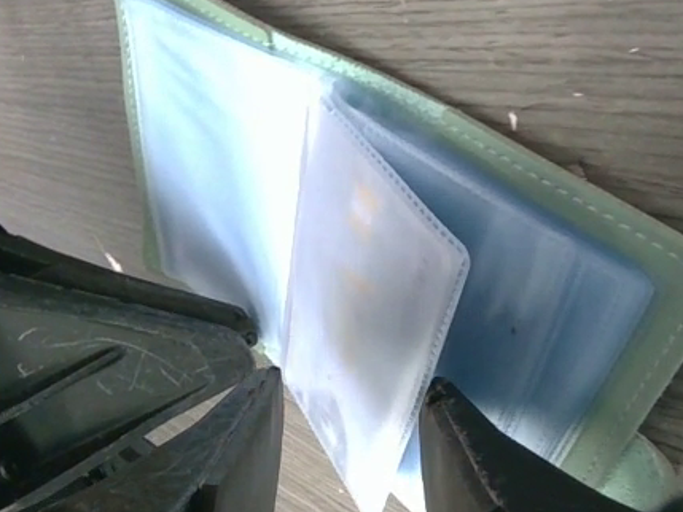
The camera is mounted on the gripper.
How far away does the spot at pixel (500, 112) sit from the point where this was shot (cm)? 12.4 cm
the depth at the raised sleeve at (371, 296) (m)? 0.145 m
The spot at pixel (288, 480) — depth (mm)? 240 mm
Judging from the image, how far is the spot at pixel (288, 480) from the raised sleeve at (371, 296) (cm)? 12.1 cm
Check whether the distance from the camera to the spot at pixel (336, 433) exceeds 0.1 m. yep
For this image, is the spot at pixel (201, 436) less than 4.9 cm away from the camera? nope
